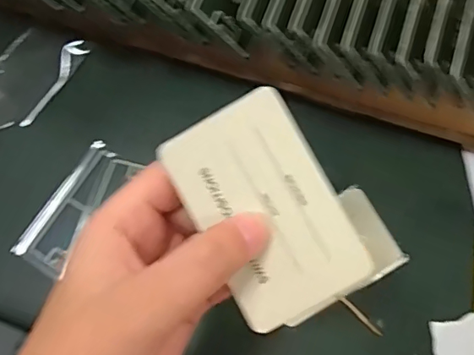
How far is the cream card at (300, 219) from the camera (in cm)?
19.3
